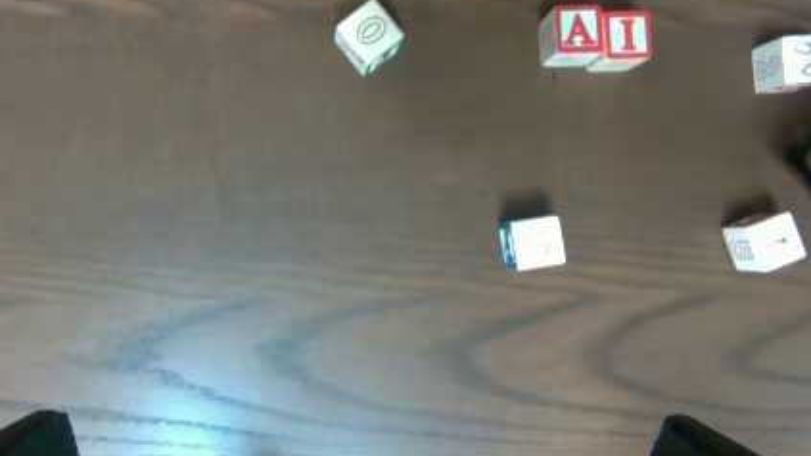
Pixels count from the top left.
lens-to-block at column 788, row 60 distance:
38.9 cm
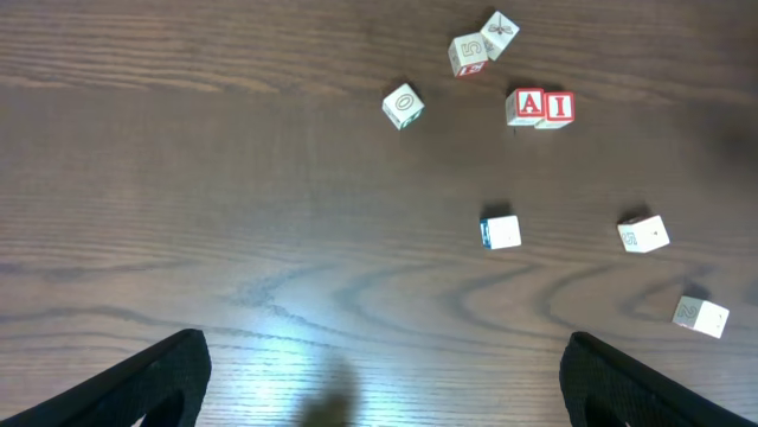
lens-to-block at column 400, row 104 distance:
38.4 cm
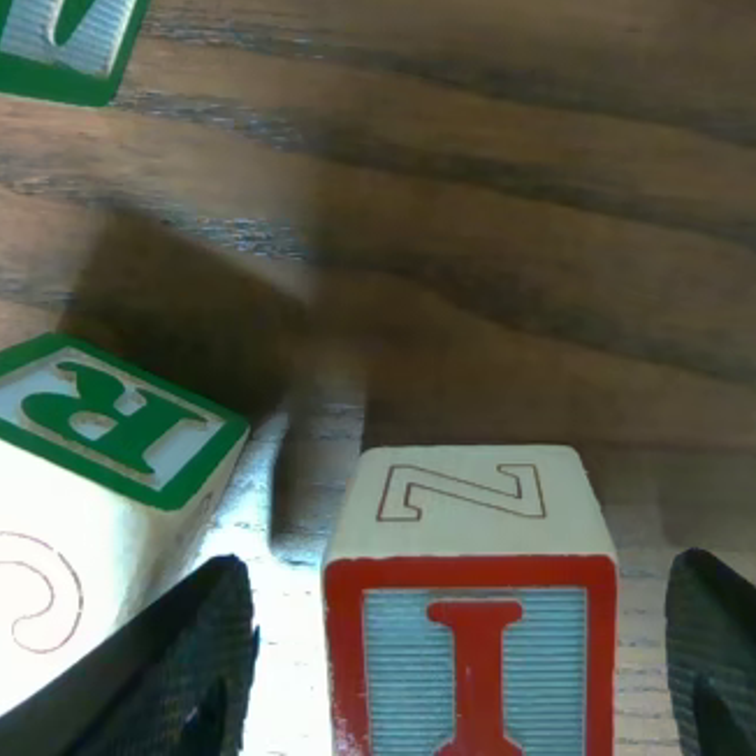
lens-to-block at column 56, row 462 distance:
7.4 cm
